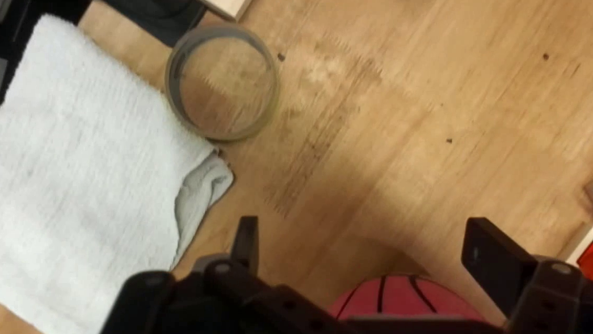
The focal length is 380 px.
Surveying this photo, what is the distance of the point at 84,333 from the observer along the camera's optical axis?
30.3 cm

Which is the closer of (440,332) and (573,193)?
(440,332)

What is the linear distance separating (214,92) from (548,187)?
266 mm

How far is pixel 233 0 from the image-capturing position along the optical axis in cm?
27.8

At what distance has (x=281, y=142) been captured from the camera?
30.3 cm

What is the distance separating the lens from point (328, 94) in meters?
0.302

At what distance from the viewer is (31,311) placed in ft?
0.997

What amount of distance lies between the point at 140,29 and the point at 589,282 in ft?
1.043

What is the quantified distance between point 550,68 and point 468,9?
0.248 ft

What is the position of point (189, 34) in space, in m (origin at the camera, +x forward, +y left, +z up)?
(0.293, 0.081, 0.100)

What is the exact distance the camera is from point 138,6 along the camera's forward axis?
0.981 feet

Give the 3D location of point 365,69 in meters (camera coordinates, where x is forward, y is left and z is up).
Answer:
(0.301, -0.053, 0.075)

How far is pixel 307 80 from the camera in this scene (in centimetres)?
30.2

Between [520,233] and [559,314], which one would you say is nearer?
[559,314]

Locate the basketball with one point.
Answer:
(409, 296)

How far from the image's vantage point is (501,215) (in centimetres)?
29.7

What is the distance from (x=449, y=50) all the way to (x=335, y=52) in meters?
0.087

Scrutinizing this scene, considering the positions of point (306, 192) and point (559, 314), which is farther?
point (306, 192)
